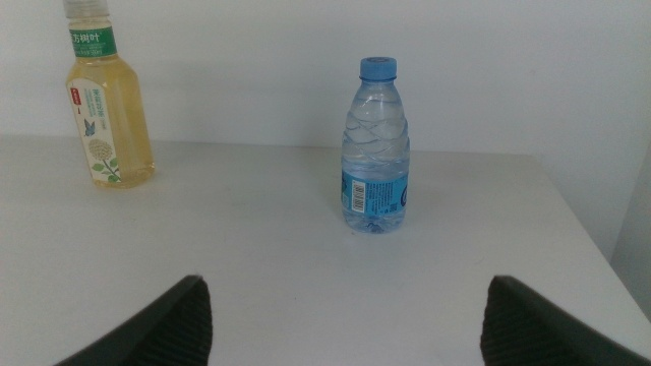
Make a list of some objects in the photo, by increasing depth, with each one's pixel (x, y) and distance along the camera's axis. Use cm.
clear plastic water bottle: [375, 144], 41.0 cm
yellow tea bottle: [103, 90], 48.8 cm

